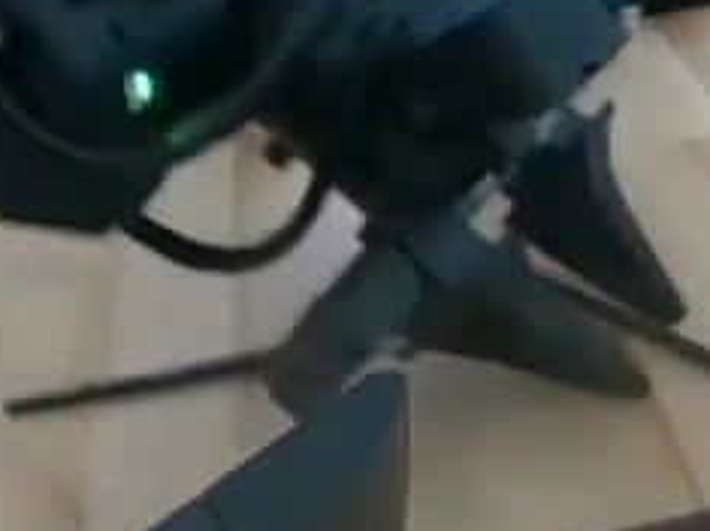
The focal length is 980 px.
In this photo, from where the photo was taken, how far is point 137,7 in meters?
0.245

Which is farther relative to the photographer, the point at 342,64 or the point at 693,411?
the point at 693,411

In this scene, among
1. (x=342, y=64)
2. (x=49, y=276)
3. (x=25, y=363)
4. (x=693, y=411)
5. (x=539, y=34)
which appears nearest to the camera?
(x=539, y=34)

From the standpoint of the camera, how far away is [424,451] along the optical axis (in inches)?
12.30

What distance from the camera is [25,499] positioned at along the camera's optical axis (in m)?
0.331

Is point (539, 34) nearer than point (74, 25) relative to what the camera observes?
No

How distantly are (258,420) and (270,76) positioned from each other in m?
0.132

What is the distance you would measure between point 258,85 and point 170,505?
0.456 ft

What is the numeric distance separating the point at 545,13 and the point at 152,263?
22.3 cm

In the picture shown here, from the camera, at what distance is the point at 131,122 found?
24.0cm

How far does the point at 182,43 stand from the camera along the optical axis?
0.823ft

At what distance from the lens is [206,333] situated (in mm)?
380

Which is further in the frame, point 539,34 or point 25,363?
point 25,363

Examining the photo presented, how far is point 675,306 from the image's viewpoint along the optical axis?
1.084 feet

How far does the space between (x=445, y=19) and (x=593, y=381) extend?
124 millimetres

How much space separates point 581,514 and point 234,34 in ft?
0.544

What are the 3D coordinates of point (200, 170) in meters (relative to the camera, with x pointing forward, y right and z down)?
(0.478, -0.070, -0.045)

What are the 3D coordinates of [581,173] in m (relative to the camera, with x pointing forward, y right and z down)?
(0.325, 0.077, -0.031)

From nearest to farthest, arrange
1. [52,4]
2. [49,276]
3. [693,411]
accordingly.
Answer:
[52,4] → [693,411] → [49,276]

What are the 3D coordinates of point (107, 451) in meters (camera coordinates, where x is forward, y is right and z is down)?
(0.341, -0.080, 0.061)

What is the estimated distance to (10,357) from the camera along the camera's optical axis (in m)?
0.390

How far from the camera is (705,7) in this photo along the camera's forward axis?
0.526 m

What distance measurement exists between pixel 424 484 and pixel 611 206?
0.368ft
